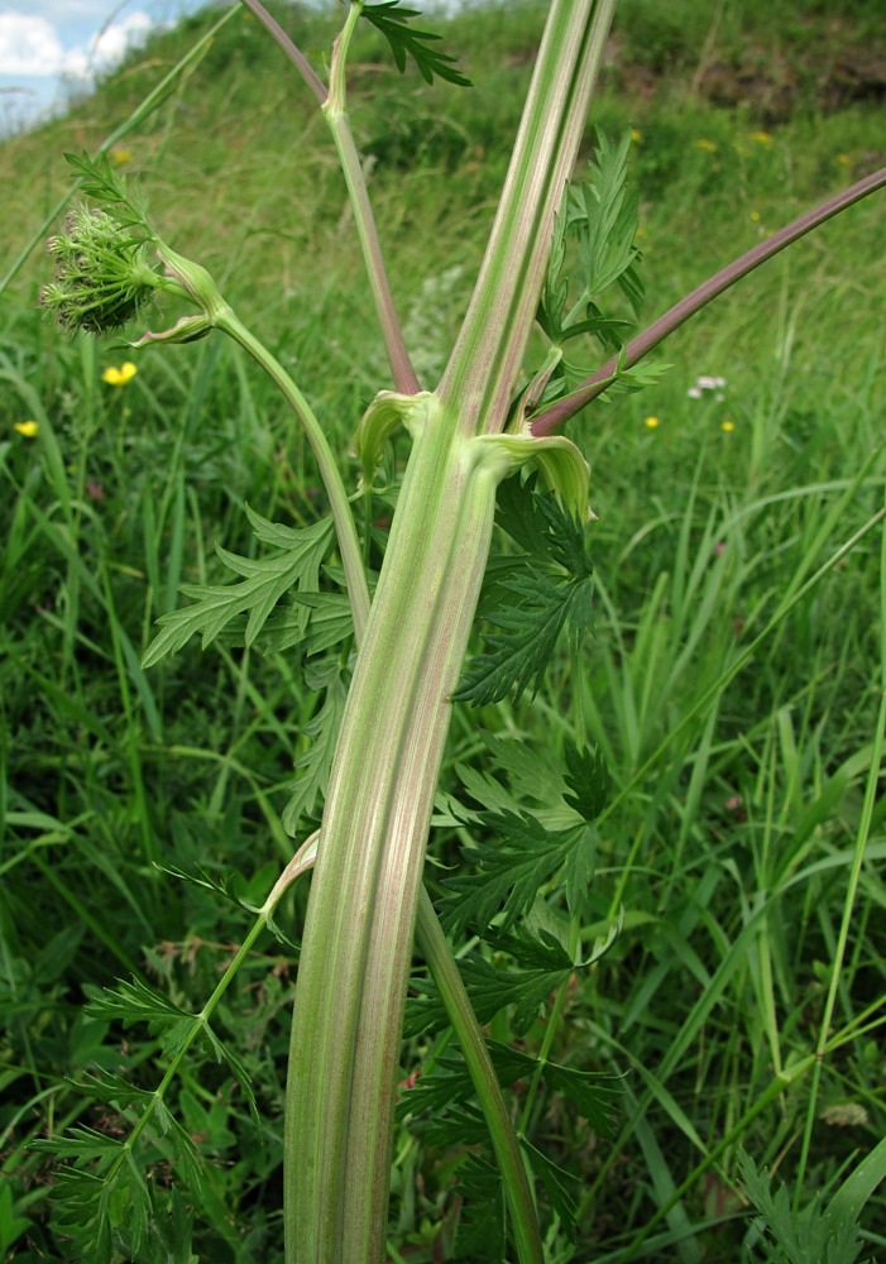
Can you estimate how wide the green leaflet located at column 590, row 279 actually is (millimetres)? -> 15 mm.
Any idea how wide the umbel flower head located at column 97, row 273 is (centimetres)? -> 1.9 cm.
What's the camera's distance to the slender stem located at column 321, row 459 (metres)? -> 0.223 m.
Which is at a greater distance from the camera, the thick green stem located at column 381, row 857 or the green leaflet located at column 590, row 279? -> The green leaflet.
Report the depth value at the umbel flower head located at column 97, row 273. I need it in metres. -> 0.233 m.
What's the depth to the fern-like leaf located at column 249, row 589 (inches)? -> 10.1 in.
